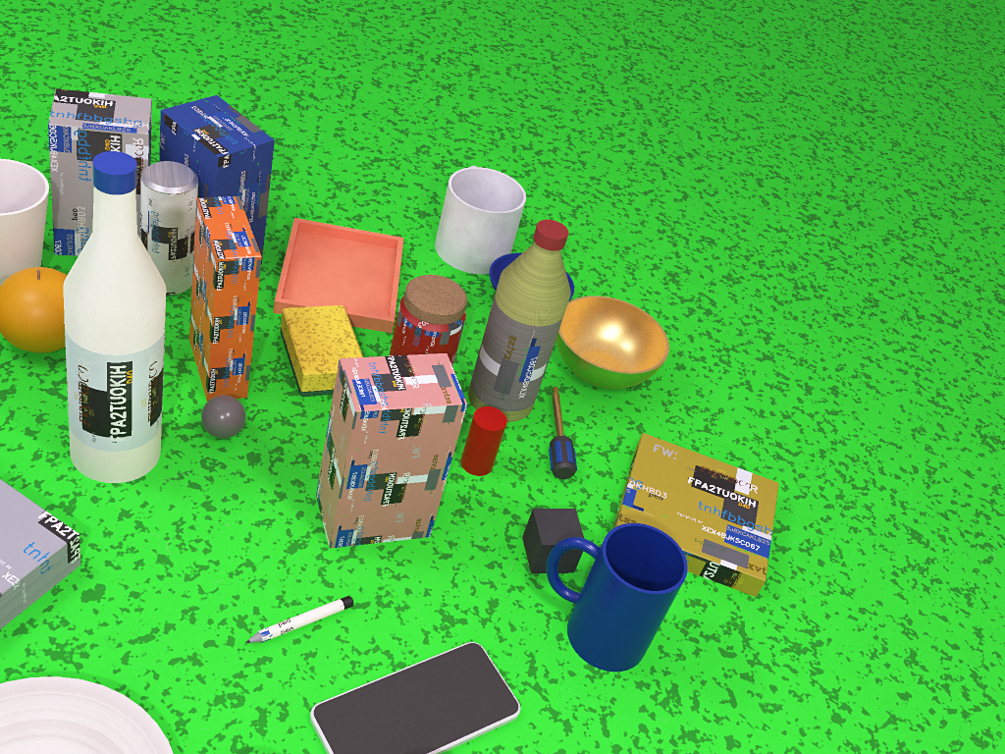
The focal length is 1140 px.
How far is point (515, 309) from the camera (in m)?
1.06
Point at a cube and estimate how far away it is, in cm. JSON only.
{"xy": [548, 535], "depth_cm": 99.5}
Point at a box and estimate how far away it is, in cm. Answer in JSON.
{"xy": [703, 511], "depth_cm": 108.1}
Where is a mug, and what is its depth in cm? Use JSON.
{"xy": [614, 606], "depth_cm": 90.3}
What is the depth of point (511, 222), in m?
1.28
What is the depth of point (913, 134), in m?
1.85
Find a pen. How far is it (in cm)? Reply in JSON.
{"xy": [301, 619], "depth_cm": 91.4}
